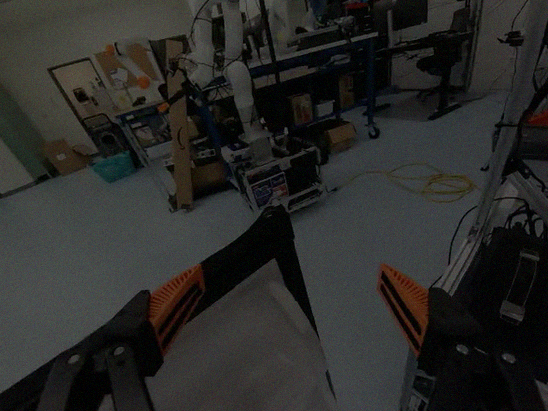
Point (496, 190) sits 0.38 meters from the camera.
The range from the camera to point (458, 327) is 0.10 meters.
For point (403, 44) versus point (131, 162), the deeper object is point (131, 162).
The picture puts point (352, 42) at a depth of 2.08 meters.
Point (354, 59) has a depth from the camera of 2.22 meters.
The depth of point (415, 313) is 0.12 meters.
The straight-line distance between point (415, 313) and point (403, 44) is 3.78 meters.
